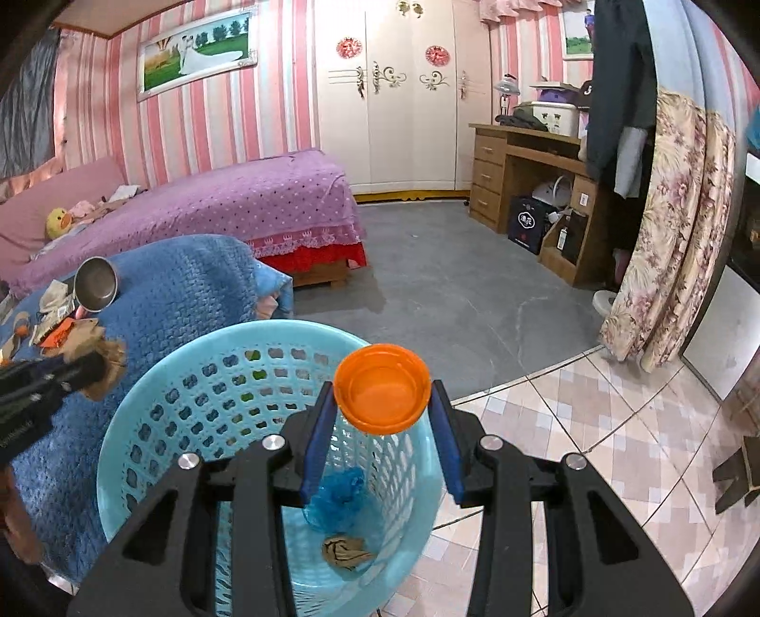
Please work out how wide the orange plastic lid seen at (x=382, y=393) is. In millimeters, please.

It measures about 38 millimeters.

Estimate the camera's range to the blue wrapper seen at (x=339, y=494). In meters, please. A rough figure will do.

Close to 0.29 meters.

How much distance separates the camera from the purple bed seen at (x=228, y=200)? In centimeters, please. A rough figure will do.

About 90 centimeters.

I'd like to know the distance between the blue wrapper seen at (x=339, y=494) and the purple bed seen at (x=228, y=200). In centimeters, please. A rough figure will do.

Best guess: 101 centimeters.

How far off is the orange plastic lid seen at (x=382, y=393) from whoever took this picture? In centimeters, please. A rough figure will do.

About 12 centimeters.

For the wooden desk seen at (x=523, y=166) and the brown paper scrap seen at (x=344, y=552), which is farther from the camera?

The more distant is the wooden desk.

